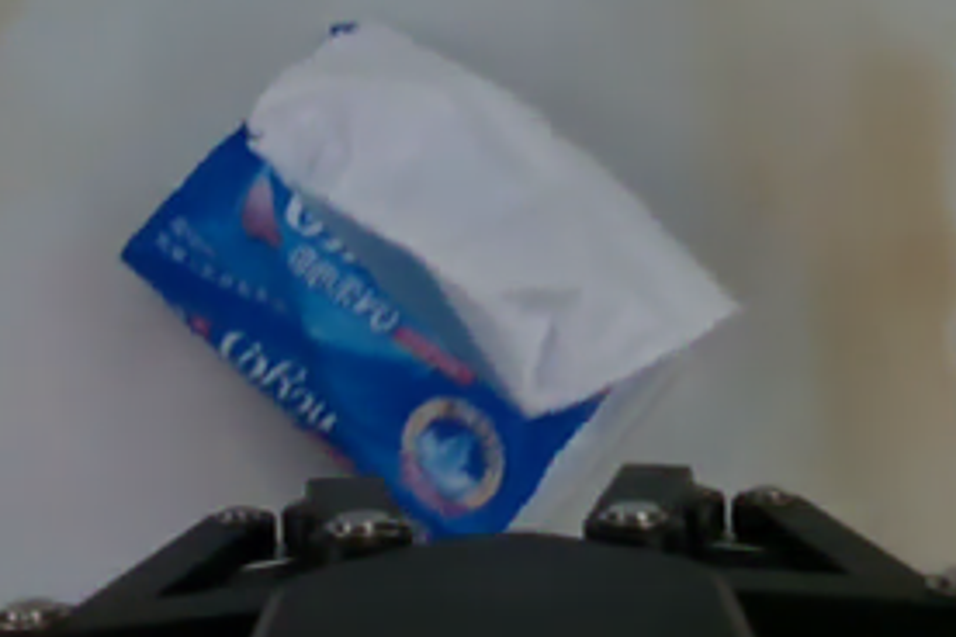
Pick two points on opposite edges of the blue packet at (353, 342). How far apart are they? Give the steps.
Actual size ≈ 13.3 cm
Opposite edges: (159, 210), (557, 481)
Apparent size = √((557 − 159)² + (481 − 210)²) = 482 px
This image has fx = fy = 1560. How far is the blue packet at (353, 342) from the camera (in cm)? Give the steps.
Distance = focal length × actual size / apparent size = 1560 × 13.3 / 482 = 43.0 cm
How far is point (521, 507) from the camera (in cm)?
41.3
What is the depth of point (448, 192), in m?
0.423
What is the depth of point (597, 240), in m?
0.420
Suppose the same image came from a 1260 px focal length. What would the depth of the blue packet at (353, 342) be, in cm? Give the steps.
Distance = focal length × actual size / apparent size = 1260 × 13.3 / 482 = 34.8 cm
